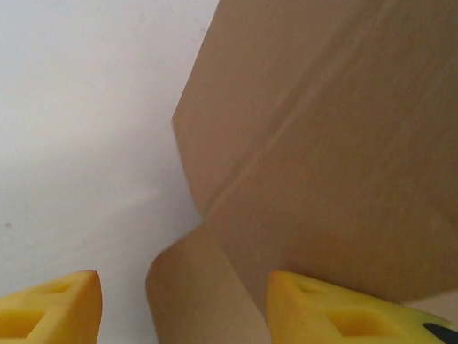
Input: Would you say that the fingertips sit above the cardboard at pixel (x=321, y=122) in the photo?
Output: No.
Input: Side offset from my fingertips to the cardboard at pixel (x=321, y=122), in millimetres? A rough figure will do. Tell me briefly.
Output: About 28 millimeters right.
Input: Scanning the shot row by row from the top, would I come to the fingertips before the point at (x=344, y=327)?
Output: Yes.
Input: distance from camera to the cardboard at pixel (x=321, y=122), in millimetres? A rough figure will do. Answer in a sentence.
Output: That's 74 millimeters.
